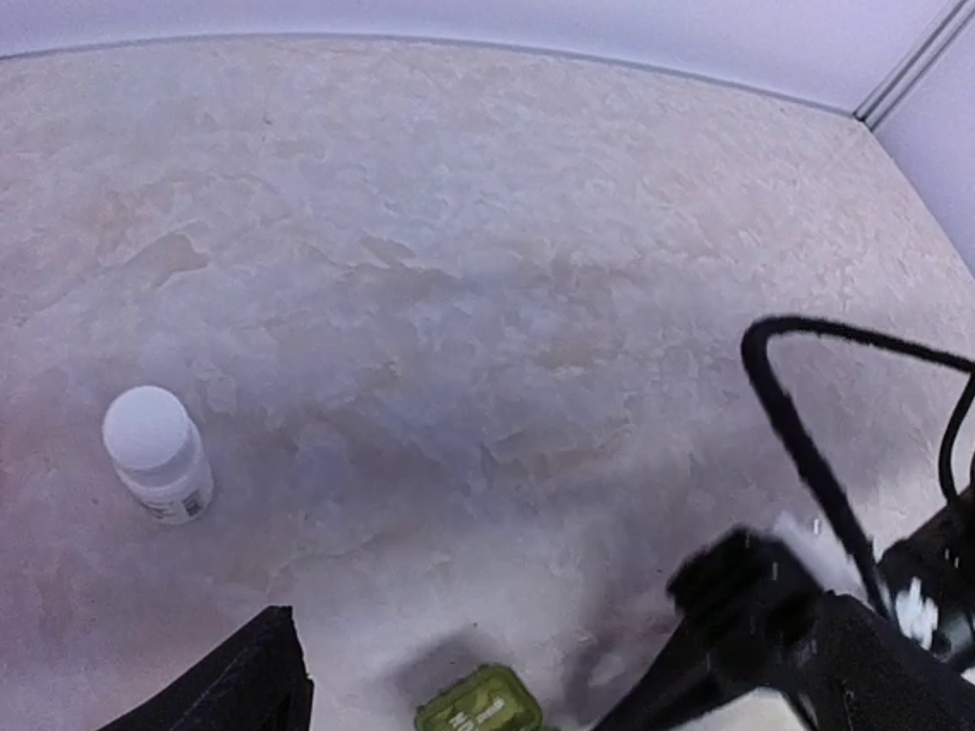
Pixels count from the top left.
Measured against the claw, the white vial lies left.
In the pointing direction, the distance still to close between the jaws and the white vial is 66 mm.
